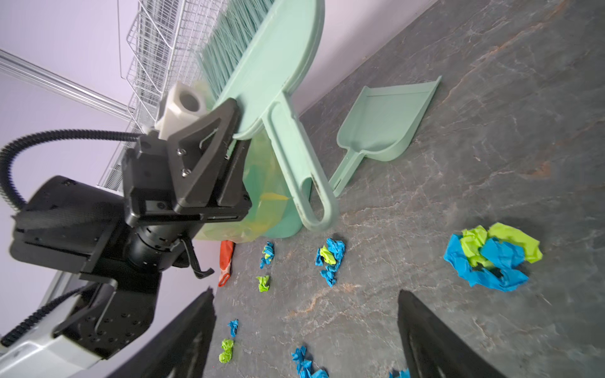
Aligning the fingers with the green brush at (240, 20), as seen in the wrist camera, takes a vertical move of 5 in up.
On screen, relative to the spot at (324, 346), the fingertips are higher.
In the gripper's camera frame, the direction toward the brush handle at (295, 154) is up.
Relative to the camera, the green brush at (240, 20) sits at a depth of 6 in.
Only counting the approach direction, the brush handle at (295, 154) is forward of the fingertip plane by 2 in.
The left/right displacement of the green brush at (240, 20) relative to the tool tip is 2 in to the left.
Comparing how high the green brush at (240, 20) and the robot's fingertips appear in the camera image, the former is higher.
